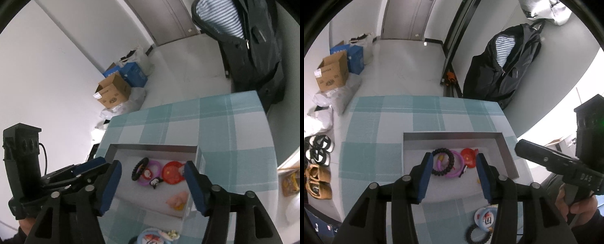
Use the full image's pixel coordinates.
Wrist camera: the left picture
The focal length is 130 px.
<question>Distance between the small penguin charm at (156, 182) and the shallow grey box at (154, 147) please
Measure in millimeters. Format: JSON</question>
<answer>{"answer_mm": 60}</answer>
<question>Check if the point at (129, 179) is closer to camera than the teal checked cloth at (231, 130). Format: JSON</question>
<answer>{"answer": false}</answer>
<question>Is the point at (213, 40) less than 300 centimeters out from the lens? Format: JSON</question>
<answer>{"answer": true}</answer>
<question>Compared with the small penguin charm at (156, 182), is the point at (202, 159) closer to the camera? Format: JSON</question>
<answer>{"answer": true}</answer>
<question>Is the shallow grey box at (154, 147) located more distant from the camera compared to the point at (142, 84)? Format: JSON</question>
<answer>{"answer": false}</answer>
